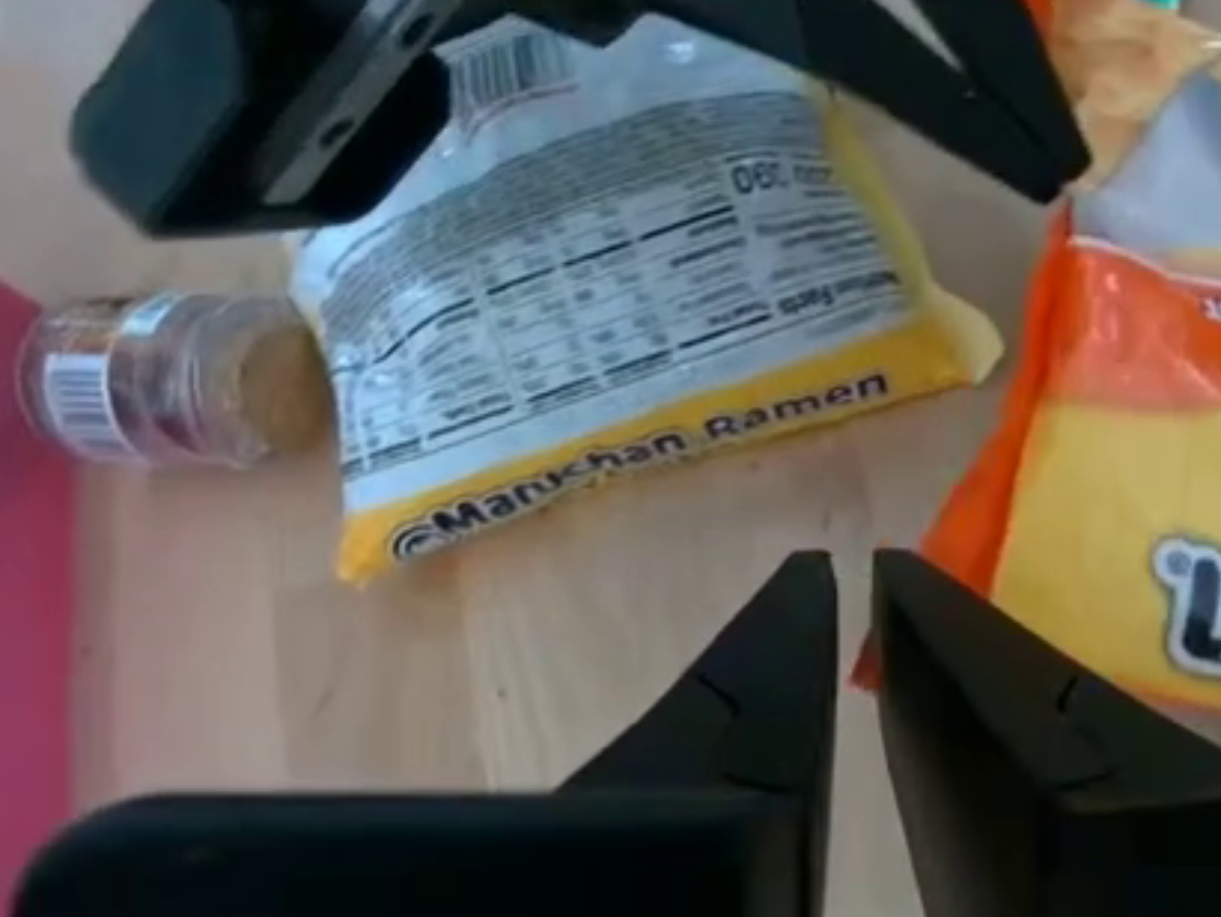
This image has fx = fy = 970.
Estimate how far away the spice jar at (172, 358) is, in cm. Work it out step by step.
Real span ≈ 3.8 cm
Edge pixels: (172, 293), (172, 462)
Span in pixels = 462 - 293 = 169 px
Depth = focal length * real span / span in pixels = 970 * 3.8 / 169 = 21.8 cm
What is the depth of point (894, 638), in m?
0.09
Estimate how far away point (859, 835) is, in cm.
17.8
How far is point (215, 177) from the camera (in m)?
0.12
